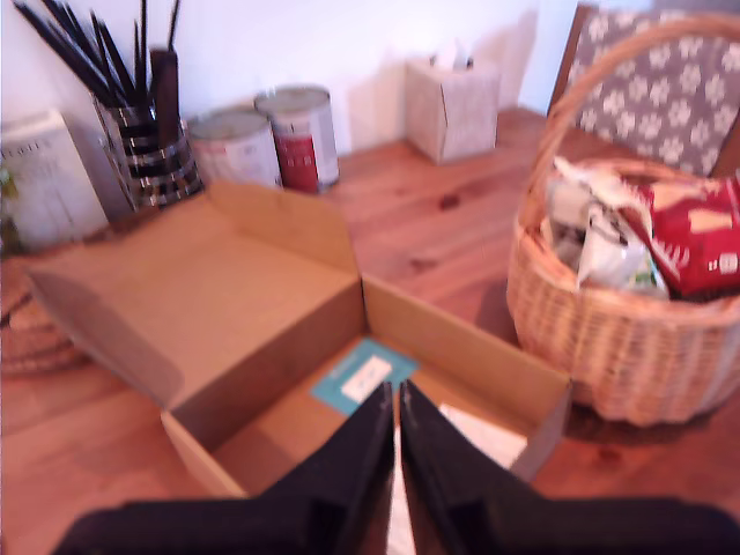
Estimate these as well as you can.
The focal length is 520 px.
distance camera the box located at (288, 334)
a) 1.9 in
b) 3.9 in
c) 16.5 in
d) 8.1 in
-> c
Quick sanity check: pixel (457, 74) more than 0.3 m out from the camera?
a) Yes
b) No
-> a
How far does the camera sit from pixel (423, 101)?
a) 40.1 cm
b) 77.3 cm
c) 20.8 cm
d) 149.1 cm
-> b
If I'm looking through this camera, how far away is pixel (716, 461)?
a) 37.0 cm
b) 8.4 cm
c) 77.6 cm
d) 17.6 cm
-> a
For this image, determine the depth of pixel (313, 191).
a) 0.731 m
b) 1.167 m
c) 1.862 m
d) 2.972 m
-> a
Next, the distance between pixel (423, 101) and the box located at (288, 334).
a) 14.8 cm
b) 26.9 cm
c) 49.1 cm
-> c
